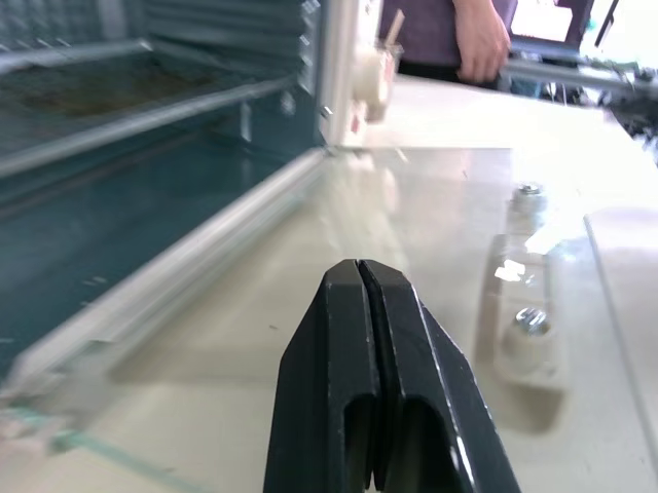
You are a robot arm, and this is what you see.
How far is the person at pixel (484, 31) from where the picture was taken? 31.1 inches
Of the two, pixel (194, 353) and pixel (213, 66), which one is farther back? pixel (213, 66)
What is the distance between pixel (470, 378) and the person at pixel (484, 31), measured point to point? 35.5 inches
